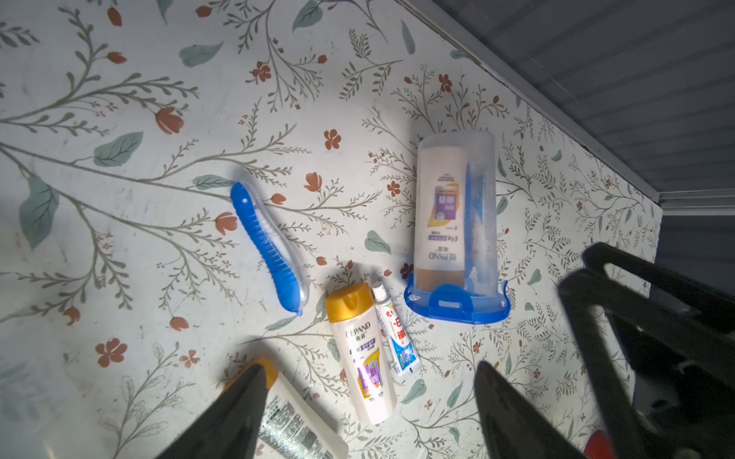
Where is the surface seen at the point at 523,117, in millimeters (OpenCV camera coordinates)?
(206, -138, 335)

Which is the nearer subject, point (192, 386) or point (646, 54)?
point (192, 386)

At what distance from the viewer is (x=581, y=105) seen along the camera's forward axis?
1.262 feet

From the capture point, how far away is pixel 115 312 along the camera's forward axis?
170mm

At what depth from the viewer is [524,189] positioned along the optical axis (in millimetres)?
343

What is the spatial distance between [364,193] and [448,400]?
24.7 cm

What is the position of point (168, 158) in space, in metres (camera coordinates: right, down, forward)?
(-0.137, -0.046, 0.178)

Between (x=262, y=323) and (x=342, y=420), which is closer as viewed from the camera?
(x=262, y=323)

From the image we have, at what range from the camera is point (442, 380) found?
297mm

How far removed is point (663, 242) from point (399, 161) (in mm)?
702

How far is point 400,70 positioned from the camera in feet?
0.83

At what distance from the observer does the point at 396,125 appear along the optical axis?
255 mm

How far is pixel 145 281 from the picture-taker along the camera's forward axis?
176mm

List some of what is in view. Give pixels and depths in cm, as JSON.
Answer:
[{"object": "loose bottle", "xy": [360, 350], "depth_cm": 22.0}, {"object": "bench", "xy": [118, 98], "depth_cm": 16.6}]

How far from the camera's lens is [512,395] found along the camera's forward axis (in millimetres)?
75

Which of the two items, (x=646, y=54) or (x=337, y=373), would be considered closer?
(x=337, y=373)

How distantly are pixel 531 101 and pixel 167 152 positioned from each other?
41.8 cm

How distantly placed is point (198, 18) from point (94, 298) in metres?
0.19
